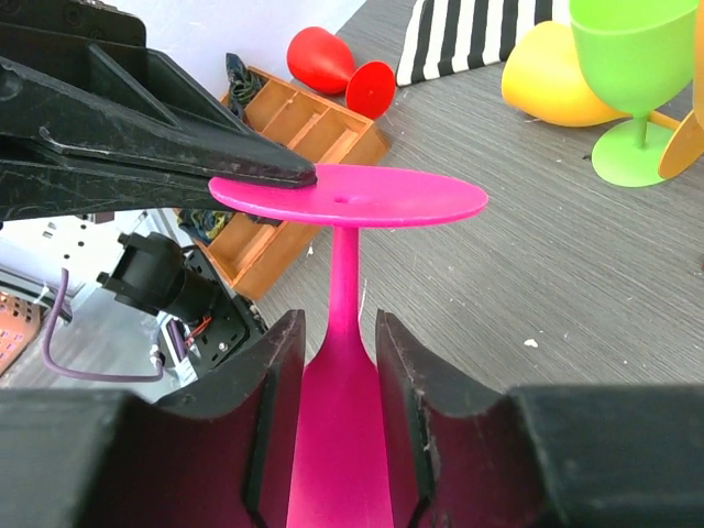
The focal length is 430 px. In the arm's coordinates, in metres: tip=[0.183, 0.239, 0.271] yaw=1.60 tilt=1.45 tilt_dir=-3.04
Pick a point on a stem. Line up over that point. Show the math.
Stem: at (641, 121)
Spot straight below the gripper: (500, 440)
Gap right in the picture ≈ 0.164 m
Gap up in the picture ≈ 0.221 m
Picture right, in the arm's axes = (cos(yaw), sin(yaw)) = (cos(1.60), sin(1.60)) = (-0.029, 1.000)
Picture up, in the arm's axes = (-sin(yaw), cos(yaw)) = (-1.000, -0.029)
Move = gap right × picture right + gap up × picture up = 0.164 × (-0.029, 1.000) + 0.221 × (-1.000, -0.029) = (-0.226, 0.158) m
Target = tip + move = (0.183, 0.239) + (-0.226, 0.158) = (-0.043, 0.397) m
Distance to move = √((-0.226)² + 0.158²) = 0.276 m
Lined up already (within 0.02 m)? 0.276 ≥ 0.02, so no
